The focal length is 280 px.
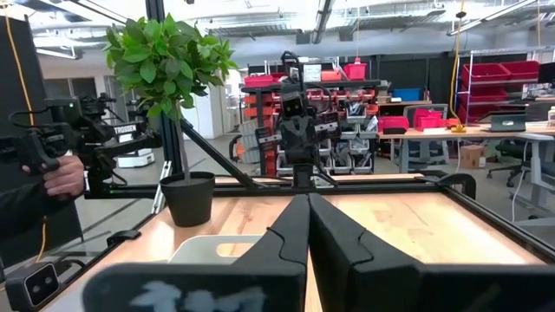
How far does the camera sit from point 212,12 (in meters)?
4.694

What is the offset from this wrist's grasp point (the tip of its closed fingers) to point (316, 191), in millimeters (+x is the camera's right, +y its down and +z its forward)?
(96, 73, 676)

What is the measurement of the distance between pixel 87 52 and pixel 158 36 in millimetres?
5491

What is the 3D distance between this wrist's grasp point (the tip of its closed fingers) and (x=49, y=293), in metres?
0.477

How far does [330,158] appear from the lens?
2593 millimetres

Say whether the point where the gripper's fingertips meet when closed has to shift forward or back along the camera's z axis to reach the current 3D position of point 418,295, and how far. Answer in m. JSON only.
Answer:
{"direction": "back", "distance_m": 0.073}

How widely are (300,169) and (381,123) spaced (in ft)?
6.698

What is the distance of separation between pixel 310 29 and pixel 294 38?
31.8cm

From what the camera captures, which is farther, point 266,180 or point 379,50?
point 379,50

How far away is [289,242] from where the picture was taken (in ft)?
0.219

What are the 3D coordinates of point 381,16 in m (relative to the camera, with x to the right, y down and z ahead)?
(1.771, -2.446, 4.832)

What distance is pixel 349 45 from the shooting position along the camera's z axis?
505.2 centimetres

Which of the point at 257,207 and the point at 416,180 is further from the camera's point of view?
the point at 416,180

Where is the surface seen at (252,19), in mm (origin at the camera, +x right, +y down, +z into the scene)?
(-453, -2428, 4901)

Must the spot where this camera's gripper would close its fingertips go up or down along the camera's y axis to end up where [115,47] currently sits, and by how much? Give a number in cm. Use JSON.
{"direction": "up", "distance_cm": 21.1}

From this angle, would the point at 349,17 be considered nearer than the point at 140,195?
No

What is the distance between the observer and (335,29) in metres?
5.036

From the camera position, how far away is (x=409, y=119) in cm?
292.9

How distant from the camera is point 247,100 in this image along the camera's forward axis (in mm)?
2987

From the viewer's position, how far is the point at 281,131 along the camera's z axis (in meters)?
0.614

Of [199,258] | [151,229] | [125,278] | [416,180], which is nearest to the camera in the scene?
[125,278]

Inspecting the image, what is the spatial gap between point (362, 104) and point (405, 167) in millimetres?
986

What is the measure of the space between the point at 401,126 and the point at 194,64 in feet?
7.961

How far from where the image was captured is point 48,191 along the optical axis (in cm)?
53.8

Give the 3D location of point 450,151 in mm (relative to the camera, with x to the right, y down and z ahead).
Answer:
(2210, -91, 3596)

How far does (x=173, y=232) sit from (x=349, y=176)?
1.813 ft

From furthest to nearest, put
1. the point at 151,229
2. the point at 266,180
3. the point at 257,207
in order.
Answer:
the point at 266,180
the point at 257,207
the point at 151,229
